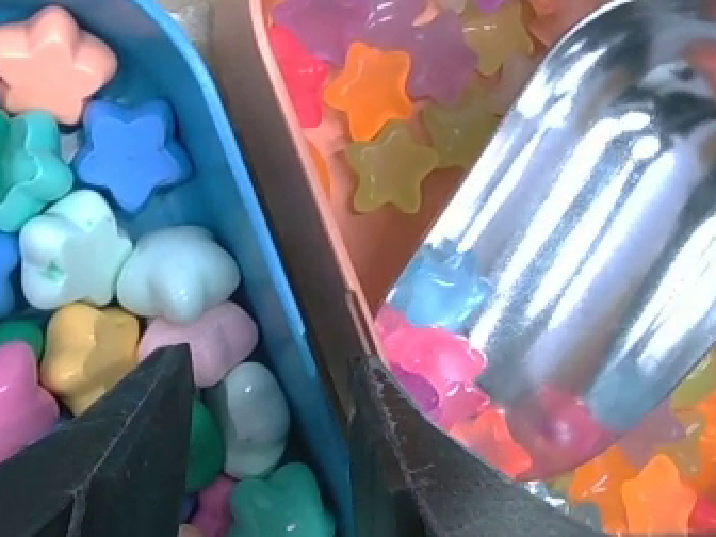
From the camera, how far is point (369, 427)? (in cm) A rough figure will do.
It's 11 cm away.
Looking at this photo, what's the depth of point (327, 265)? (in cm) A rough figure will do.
Depth: 15 cm.
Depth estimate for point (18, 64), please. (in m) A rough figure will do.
Estimated at 0.15 m.
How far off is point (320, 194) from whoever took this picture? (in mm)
Depth: 146 mm.
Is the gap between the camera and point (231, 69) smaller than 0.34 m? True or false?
True.
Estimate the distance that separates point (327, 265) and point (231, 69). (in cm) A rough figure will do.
Somewhere around 4 cm.
